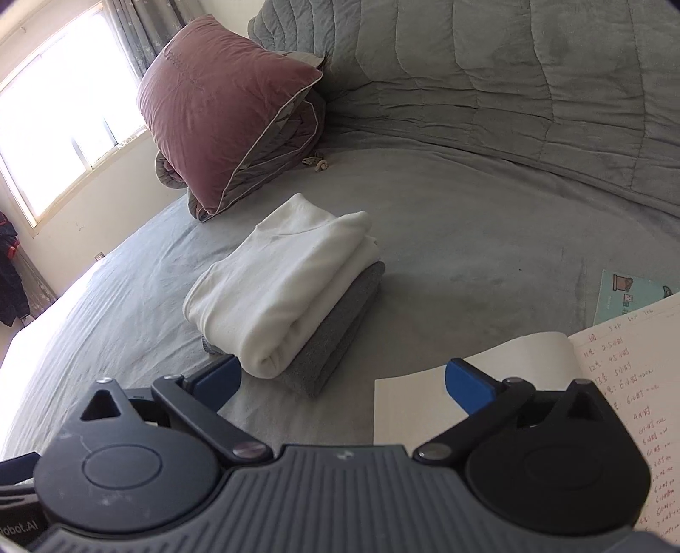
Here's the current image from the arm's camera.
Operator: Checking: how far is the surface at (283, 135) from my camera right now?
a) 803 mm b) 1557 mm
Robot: a
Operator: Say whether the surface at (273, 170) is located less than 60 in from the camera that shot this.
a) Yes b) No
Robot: a
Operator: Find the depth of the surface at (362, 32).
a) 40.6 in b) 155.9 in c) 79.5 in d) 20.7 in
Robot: d
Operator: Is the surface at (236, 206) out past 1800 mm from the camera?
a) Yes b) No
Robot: b
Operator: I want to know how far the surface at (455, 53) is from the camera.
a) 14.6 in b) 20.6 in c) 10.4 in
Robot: a
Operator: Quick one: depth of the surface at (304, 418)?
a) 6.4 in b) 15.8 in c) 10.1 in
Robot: c
